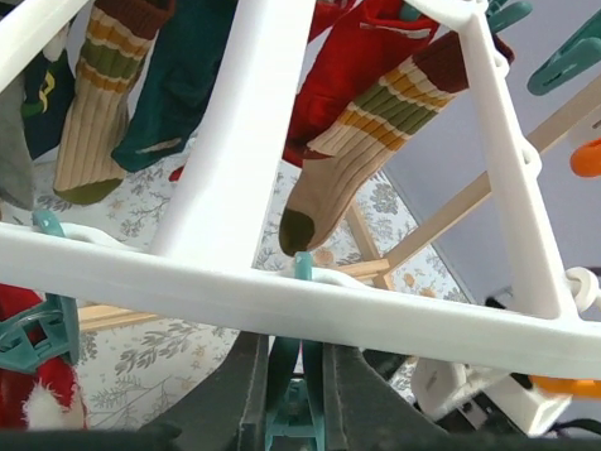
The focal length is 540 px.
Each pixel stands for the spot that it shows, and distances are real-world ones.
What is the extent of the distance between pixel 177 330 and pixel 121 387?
0.09 m

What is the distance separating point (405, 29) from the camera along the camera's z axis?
35.6 cm

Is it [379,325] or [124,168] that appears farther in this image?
[124,168]

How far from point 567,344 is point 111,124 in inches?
18.48

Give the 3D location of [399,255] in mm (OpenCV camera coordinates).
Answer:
(136, 42, 740)

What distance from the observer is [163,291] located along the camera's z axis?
0.11 meters

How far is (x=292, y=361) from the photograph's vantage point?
0.11m

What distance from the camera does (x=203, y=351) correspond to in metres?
0.60

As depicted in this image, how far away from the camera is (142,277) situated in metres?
0.11

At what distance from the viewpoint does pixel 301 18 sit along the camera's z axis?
6.81 inches

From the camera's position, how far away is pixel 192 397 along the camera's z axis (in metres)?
0.09

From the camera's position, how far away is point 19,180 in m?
0.51

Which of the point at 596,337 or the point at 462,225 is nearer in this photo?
the point at 596,337

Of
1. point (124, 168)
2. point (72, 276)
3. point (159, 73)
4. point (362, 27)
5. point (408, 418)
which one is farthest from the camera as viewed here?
point (124, 168)

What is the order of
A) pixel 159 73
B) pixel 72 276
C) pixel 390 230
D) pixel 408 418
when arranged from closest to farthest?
1. pixel 408 418
2. pixel 72 276
3. pixel 159 73
4. pixel 390 230

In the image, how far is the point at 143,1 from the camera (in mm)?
390

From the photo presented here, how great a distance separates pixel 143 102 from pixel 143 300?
415mm

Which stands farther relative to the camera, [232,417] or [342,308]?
[342,308]

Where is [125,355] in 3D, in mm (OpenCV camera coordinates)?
(-182, 136, 559)

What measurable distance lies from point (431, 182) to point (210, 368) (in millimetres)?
494

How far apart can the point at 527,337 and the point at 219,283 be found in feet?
0.21

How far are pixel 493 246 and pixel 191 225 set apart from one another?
78.8 centimetres

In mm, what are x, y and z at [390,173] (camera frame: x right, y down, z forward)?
(152, -86, 919)
